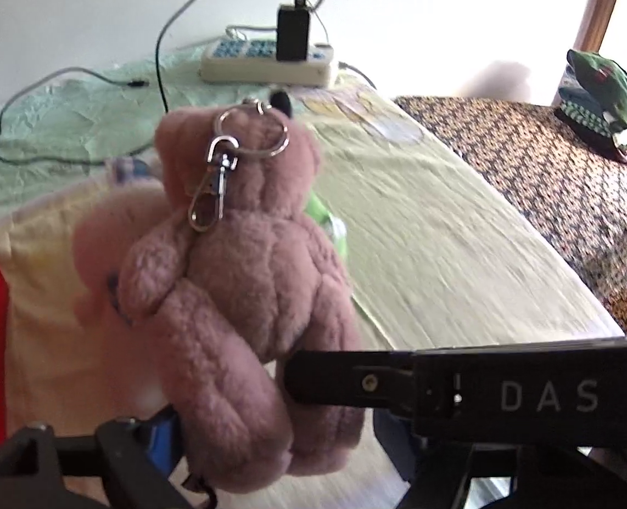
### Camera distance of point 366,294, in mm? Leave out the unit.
256

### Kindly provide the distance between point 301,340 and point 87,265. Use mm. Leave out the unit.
129

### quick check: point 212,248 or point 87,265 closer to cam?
point 212,248

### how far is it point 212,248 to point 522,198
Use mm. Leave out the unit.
578

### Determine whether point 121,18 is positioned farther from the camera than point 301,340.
yes

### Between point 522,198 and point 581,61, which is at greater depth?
point 581,61

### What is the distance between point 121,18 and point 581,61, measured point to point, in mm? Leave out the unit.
978

